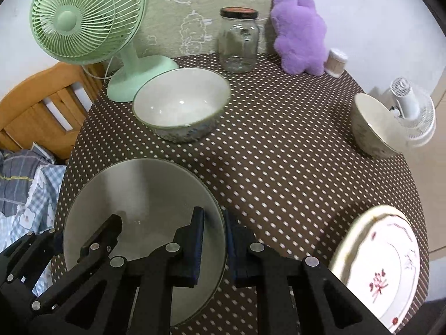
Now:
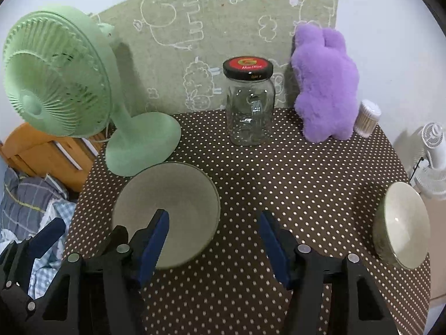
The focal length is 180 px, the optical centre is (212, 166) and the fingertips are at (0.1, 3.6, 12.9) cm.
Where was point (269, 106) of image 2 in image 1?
[255, 41]
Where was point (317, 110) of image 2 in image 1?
[293, 48]
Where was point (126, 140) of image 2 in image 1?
[129, 73]
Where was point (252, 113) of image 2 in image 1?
[243, 42]
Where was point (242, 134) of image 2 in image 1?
[233, 65]
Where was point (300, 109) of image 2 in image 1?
[279, 47]
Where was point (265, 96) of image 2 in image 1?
[252, 31]
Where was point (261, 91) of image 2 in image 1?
[249, 27]
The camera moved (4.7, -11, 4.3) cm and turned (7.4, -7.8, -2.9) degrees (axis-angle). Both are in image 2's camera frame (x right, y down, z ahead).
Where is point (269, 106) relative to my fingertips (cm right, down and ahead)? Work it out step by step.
Match in image 1: (255, 41)
Lens distortion: too large to triangulate
Depth ~ 22.9 cm
Right of the camera ~ 7.8 cm
Down from the camera ~ -8.3 cm
Offset = (right, down, depth) - fingertips = (7.8, -8.3, 22.9) - (0.1, 3.6, 12.9) = (7.7, -11.9, 10.0) cm
Between the fingers? no
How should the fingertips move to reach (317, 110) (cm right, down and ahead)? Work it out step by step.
Match in image 1: (293, 48)
Lens distortion: too large to triangulate
Depth ~ 24.7 cm
Right of the camera ~ 17.3 cm
Down from the camera ~ -9.2 cm
Offset = (right, down, depth) - fingertips = (17.3, -9.2, 24.7) - (0.1, 3.6, 12.9) = (17.2, -12.8, 11.8) cm
Between the fingers? no
